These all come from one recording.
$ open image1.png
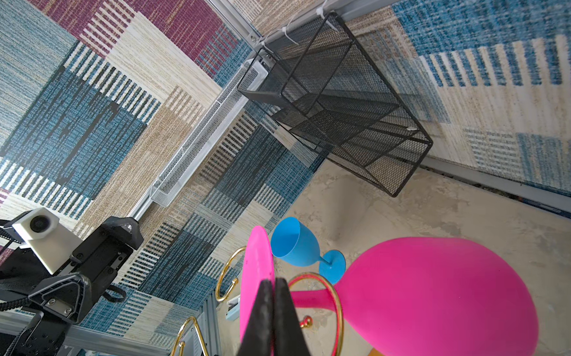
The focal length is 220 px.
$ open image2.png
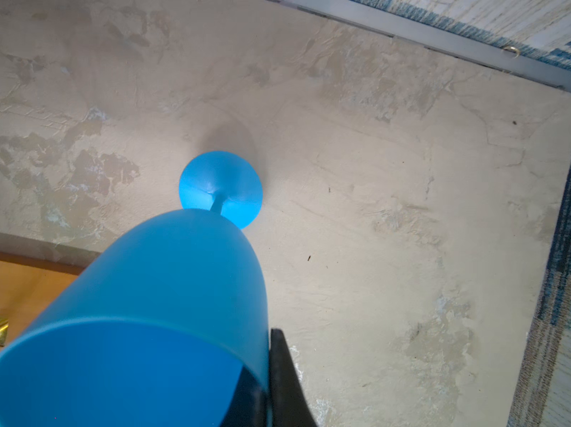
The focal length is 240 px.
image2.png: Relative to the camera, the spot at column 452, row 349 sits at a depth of 29.8cm.
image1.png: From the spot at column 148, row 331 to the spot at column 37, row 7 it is 96.0cm.
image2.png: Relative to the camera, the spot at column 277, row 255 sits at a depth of 25.6cm.
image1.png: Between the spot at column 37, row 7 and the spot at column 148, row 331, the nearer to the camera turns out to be the spot at column 37, row 7.
